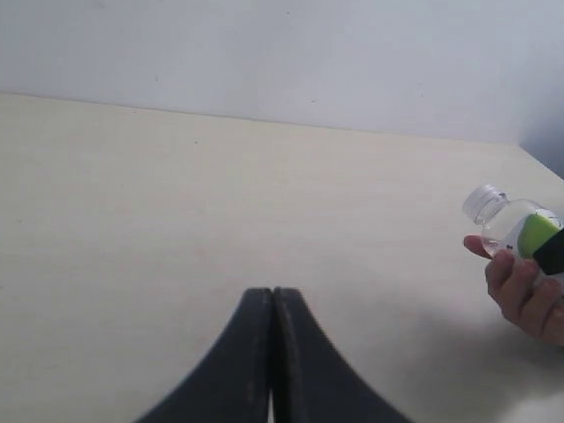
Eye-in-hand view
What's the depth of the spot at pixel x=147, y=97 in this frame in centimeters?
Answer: 63.9
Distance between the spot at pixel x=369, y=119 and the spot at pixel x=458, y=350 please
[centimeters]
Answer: 44.7
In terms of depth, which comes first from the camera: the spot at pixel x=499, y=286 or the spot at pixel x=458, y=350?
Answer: spot at pixel x=499, y=286
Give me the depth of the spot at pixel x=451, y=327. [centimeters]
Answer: 50.3
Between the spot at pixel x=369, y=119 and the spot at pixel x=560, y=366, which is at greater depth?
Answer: spot at pixel x=369, y=119
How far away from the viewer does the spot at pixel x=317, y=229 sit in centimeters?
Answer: 55.9
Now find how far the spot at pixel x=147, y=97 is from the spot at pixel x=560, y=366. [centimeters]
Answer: 56.7
